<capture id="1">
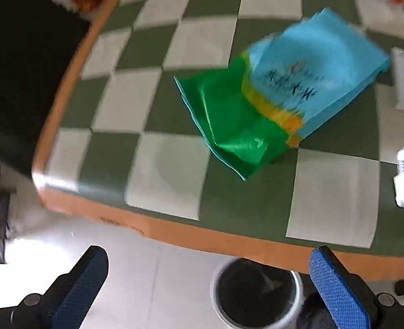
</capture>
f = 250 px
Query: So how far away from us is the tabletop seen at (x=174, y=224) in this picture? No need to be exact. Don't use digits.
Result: Two hundred twenty-seven millimetres.
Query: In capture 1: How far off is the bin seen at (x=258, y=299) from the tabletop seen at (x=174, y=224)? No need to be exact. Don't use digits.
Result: Six hundred seventeen millimetres.
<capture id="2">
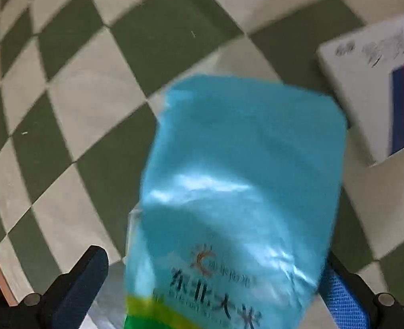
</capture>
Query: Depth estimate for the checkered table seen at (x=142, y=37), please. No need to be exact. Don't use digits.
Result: One hundred fifty-nine millimetres.
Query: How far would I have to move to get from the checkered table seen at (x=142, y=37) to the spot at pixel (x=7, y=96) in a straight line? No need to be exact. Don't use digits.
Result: One hundred eighty-five millimetres.
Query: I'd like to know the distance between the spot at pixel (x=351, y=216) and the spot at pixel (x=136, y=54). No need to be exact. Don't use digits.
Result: One hundred seventy-eight millimetres.
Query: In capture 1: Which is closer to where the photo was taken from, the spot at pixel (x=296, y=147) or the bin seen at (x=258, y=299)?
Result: The spot at pixel (x=296, y=147).
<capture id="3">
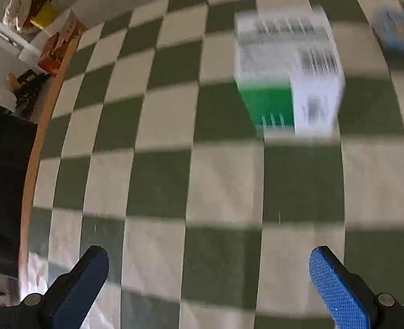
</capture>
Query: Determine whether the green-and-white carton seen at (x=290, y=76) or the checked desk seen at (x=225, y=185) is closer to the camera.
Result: The green-and-white carton.
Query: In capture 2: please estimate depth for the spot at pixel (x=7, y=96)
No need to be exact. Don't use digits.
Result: Two hundred eight millimetres.
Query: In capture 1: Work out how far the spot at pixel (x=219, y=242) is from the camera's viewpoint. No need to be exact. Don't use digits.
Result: Two hundred sixteen millimetres.
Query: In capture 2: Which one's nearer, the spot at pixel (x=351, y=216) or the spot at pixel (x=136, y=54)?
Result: The spot at pixel (x=351, y=216).
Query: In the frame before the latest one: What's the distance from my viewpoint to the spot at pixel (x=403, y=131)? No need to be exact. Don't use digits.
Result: One hundred ten millimetres.
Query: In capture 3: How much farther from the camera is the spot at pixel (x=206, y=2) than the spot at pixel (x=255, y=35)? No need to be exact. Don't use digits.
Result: One hundred fifty-seven millimetres.
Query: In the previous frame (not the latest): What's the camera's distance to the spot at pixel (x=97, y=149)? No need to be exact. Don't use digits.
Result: One hundred sixty-nine millimetres.
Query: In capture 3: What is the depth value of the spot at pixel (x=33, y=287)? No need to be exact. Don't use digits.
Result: Two hundred seventy-six millimetres.
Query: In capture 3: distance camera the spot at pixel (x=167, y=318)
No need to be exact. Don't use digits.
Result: One hundred ninety-nine millimetres.
